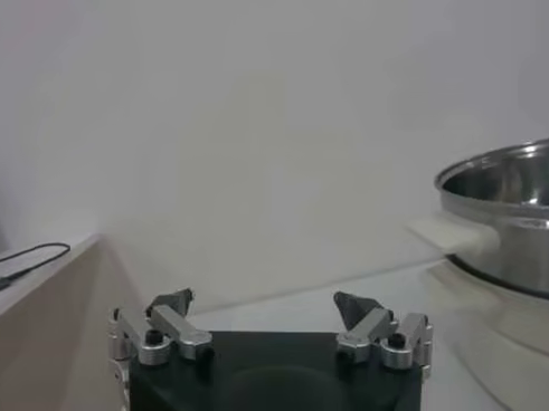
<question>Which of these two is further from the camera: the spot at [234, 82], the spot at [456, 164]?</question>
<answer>The spot at [234, 82]</answer>
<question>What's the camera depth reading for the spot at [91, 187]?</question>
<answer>Approximately 64.9cm</answer>
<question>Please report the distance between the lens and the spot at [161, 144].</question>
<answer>Approximately 63.8cm</answer>
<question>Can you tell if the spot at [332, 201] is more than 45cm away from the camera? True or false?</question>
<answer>True</answer>
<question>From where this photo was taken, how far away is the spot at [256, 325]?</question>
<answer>Approximately 60.0cm</answer>
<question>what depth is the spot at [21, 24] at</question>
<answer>Approximately 60.4cm</answer>
